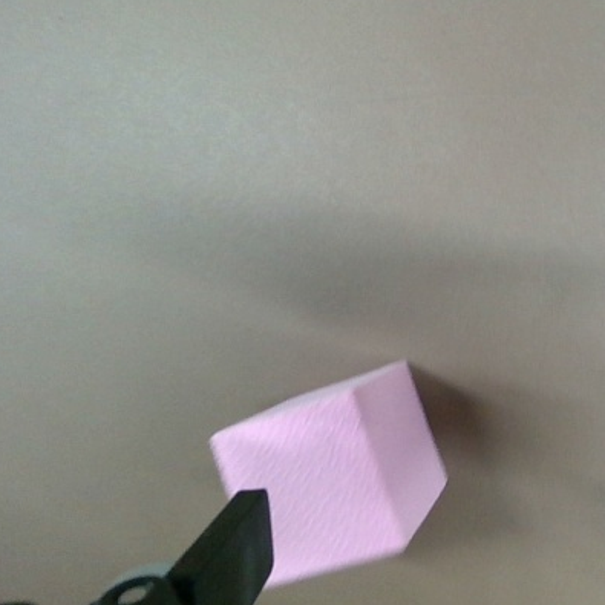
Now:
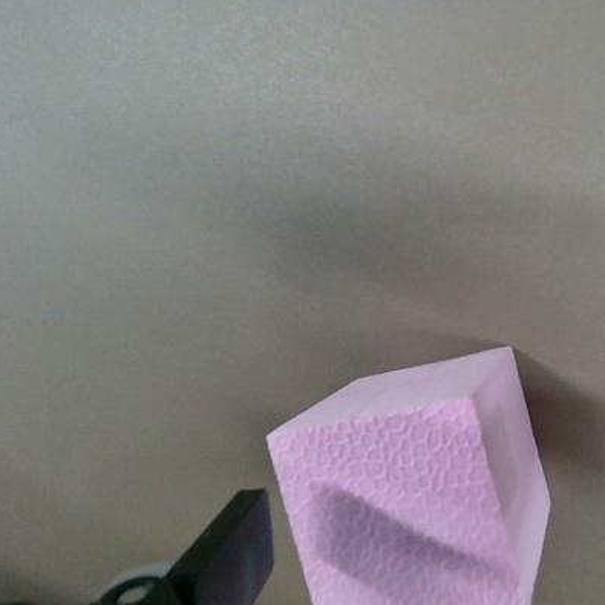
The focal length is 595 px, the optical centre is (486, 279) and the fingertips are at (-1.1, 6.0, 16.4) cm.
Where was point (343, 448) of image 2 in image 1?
[269, 440]
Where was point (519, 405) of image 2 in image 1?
[412, 403]
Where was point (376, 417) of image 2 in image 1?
[291, 415]
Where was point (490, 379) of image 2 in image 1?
[386, 386]
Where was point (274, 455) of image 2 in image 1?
[219, 451]
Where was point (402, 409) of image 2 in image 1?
[309, 407]
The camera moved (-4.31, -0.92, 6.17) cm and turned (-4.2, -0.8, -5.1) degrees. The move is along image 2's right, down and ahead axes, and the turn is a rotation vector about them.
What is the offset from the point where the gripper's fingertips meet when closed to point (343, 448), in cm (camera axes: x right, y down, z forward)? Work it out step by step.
Same point in image 1: (269, 440)
Lens distortion: small
With the camera's turn undone = (269, 440) rotated by (4.2, 0.8, 5.1) degrees = (270, 374)
Parallax in y = 374 − 448 = -74 px
Pixels from centre = 374 − 279 = 95 px
Depth = (focal length × move down − pixels from centre × move ahead) / parallax = (595 × (-0.92) − 95 × 6.17) / (-74) = (-547.4 − 586.15) / (-74) = -1133.55 / (-74) = 15.3 cm
Right of the camera = (x − centre x) × depth / focal length = (343 − 486) × 15.3 / 595 = -3.7 cm
Down from the camera = (y − centre y) × depth / focal length = (448 − 279) × 15.3 / 595 = 4.3 cm
From the fingertips = (right, down, depth) − fingertips = (-3.7, 4.3, 15.3) − (-1.1, 6.0, 16.4) = (-2.6, -1.7, -1.1) cm
Would the fingertips close on that exact spot? maybe
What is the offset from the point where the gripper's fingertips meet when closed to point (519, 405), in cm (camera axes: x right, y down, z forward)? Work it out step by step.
Same point in image 1: (412, 403)
Lens distortion: small
With the camera's turn undone = (412, 403) rotated by (4.2, 0.8, 5.1) degrees = (413, 351)
Parallax in x = 413 − 519 = -106 px
Pixels from centre = 413 − 486 = -73 px
Depth = (focal length × move right − pixels from centre × move ahead) / parallax = (595 × (-4.31) − (-73) × 6.17) / (-106) = (-2564.45 − (-450.41)) / (-106) = -2114.04 / (-106) = 19.9 cm
Right of the camera = (x − centre x) × depth / focal length = (519 − 486) × 19.9 / 595 = 1.1 cm
Down from the camera = (y − centre y) × depth / focal length = (405 − 279) × 19.9 / 595 = 4.2 cm
From the fingertips = (right, down, depth) − fingertips = (1.1, 4.2, 19.9) − (-1.1, 6.0, 16.4) = (2.2, -1.8, 3.5) cm
Would the fingertips close on that exact spot? no
